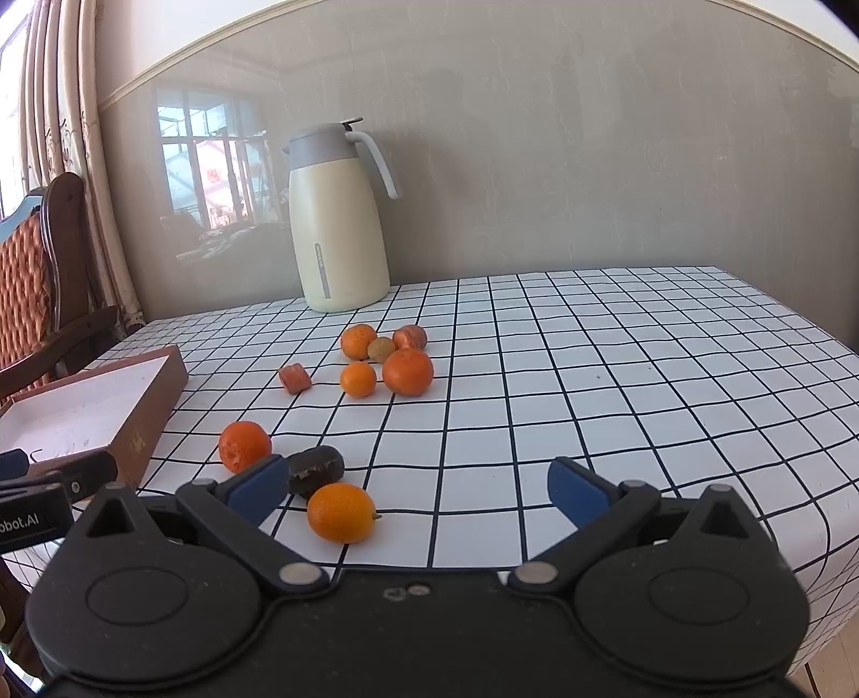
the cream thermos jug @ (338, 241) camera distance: 51.4 centimeters
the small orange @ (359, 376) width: 3.1 centimeters
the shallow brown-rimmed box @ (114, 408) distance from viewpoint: 37.0 centimeters
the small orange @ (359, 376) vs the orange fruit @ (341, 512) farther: The small orange
